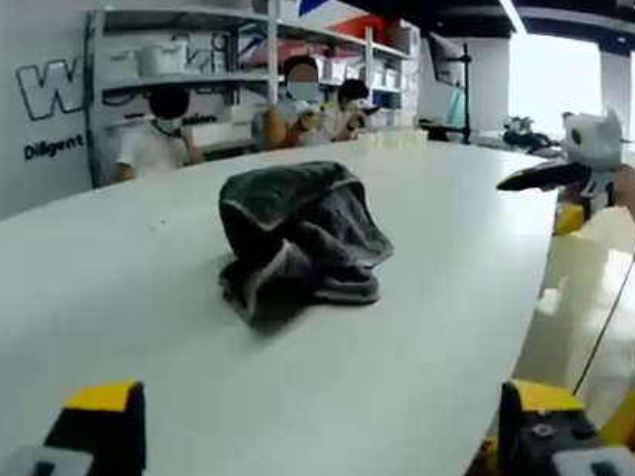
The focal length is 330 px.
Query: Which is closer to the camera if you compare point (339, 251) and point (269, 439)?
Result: point (269, 439)
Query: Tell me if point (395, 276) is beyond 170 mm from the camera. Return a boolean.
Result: true
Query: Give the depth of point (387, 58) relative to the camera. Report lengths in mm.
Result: ~4651 mm
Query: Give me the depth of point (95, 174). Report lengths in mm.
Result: ~2161 mm
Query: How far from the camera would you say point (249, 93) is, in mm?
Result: ~3042 mm
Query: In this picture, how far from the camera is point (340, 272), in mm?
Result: ~371 mm
